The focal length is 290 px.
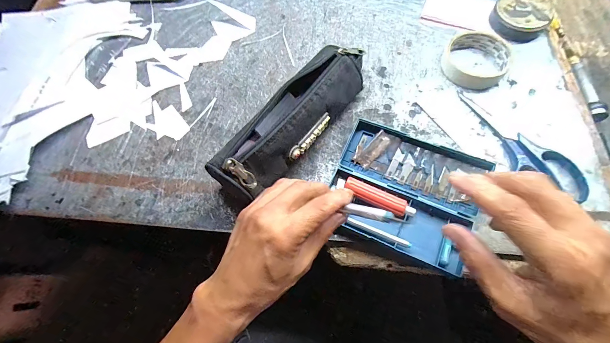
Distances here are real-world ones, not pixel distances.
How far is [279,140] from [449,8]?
1.207 feet

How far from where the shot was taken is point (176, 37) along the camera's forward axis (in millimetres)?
454

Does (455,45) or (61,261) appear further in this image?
(61,261)

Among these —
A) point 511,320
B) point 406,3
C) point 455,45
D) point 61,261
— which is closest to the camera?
point 511,320

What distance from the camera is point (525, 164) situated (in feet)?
1.063

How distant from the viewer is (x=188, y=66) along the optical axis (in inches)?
16.94

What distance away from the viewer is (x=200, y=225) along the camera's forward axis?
0.334 meters

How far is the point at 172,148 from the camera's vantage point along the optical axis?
379 millimetres

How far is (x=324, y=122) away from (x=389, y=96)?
0.386ft

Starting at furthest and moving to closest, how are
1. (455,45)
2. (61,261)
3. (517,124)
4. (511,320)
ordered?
(61,261), (455,45), (517,124), (511,320)

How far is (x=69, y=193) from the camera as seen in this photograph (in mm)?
358

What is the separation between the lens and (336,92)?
340 mm

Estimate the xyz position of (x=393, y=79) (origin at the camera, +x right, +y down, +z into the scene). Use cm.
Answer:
(12.5, -13.1, 40.5)

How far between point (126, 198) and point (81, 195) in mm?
57

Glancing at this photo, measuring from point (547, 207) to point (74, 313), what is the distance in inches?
59.21

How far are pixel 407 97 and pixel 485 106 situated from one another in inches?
3.91

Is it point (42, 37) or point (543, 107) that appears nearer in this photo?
point (543, 107)

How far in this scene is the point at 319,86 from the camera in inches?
12.55

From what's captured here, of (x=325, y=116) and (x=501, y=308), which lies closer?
(x=501, y=308)

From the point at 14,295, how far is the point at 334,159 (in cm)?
125.9

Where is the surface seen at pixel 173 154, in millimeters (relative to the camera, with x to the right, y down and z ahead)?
(-172, -22, 374)

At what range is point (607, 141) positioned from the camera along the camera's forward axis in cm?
35.6

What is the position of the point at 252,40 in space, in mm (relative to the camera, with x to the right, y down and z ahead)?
(-82, -205, 445)
